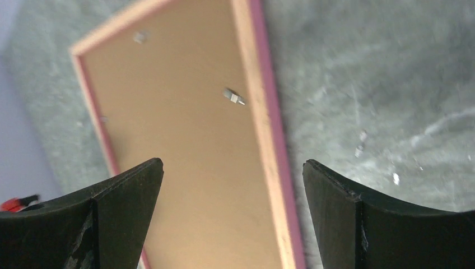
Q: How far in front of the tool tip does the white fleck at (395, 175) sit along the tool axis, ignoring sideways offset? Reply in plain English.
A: Roughly 1.0 cm ahead of the tips.
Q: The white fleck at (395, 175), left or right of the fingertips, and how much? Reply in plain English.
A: About 11.9 cm right.
